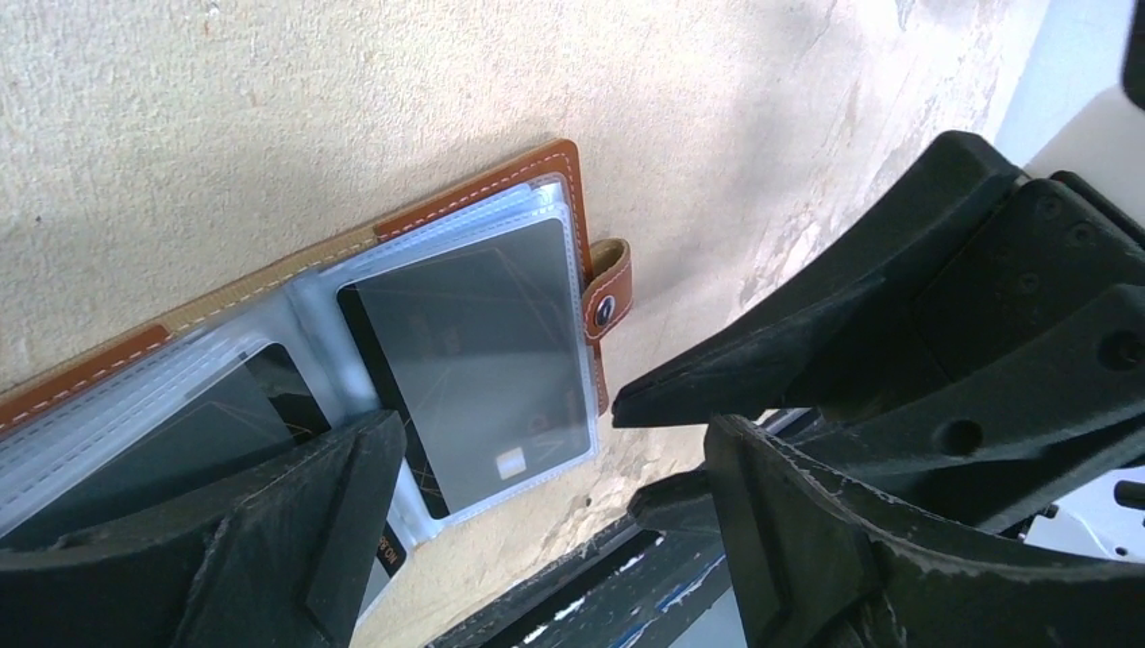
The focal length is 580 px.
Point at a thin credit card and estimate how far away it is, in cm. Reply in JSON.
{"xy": [463, 320], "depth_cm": 14.5}
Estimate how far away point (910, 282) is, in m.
0.166
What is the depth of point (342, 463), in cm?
11.3
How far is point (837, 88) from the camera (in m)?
0.276
